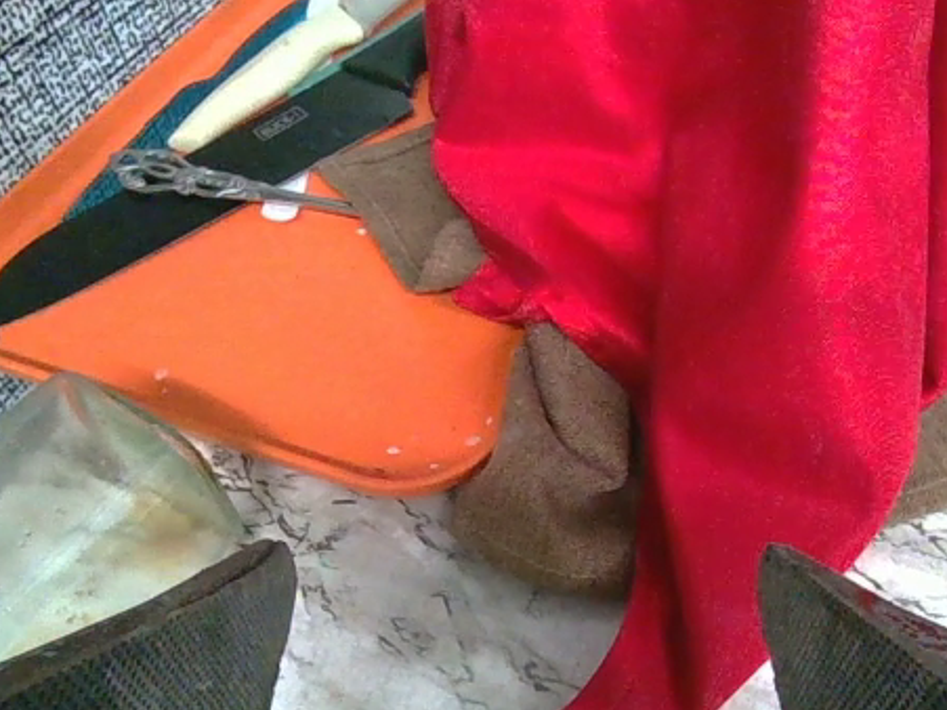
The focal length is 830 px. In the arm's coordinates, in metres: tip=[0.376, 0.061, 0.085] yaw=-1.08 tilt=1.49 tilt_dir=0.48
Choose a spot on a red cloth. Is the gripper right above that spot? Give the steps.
Red cloth: at (756, 173)
Where the gripper would land: (502, 707)
Error right in the picture ≈ 0.058 m
Error up in the picture ≈ 0.089 m
Picture right, in the arm's axes = (cos(yaw), sin(yaw)) = (cos(-1.08), sin(-1.08)) = (0.471, -0.882)
Picture up, in the arm's axes = (-sin(yaw), cos(yaw)) = (0.882, 0.471)
Move = error right × picture right + error up × picture up = 0.058 × (0.471, -0.882) + 0.089 × (0.882, 0.471) = (0.106, -0.009) m
New position = tip + move = (0.376, 0.061) + (0.106, -0.009) = (0.482, 0.052) m
Distance to move = √(0.106² + (-0.009)²) = 0.106 m
Lined up (within 0.02 m)? 0.106 ≥ 0.02, so no
